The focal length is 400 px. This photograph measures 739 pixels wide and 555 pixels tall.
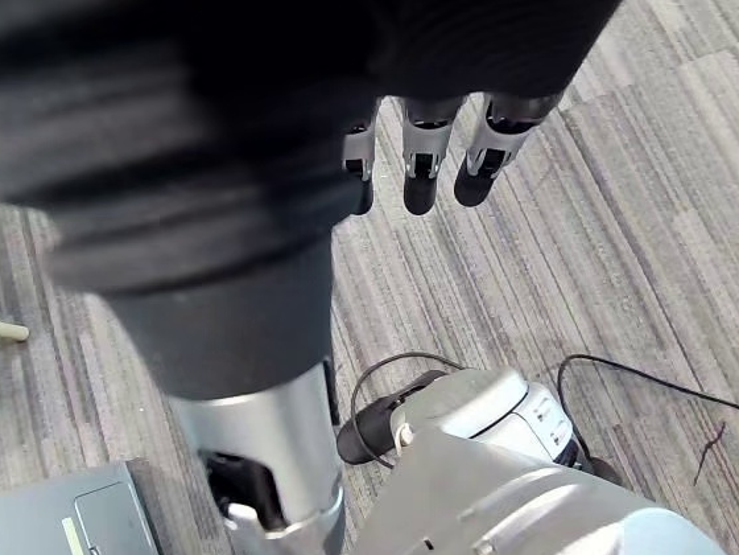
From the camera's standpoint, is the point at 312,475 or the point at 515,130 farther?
the point at 515,130

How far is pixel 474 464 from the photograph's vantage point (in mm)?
165

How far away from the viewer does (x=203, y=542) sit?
53.5 cm

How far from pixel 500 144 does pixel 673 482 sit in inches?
23.90

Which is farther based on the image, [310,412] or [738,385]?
[738,385]

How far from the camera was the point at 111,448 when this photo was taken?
574mm

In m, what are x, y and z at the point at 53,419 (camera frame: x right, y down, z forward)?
(-0.486, 0.218, 0.591)

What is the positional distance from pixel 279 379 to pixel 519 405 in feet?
0.835

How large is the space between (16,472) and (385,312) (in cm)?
61.0

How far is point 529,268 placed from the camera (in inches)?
23.37

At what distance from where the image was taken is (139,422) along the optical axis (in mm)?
581

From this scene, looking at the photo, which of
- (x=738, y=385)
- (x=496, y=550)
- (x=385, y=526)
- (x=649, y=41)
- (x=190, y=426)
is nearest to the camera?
(x=190, y=426)

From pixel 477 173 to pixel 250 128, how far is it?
0.444 feet

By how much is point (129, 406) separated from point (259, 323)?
0.666m

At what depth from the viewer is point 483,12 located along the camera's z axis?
53 millimetres

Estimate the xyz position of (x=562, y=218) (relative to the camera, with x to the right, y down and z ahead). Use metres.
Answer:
(0.282, -0.085, 0.606)

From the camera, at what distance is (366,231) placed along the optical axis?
2.059 ft

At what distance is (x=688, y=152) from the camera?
61.0cm

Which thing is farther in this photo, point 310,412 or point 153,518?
point 153,518

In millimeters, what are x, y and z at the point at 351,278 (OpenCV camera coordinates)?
(-29, 1, 614)

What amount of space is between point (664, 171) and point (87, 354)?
3.002ft

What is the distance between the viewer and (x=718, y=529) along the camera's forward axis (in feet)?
1.650

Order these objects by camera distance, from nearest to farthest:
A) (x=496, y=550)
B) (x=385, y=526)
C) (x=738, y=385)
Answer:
(x=496, y=550) → (x=385, y=526) → (x=738, y=385)
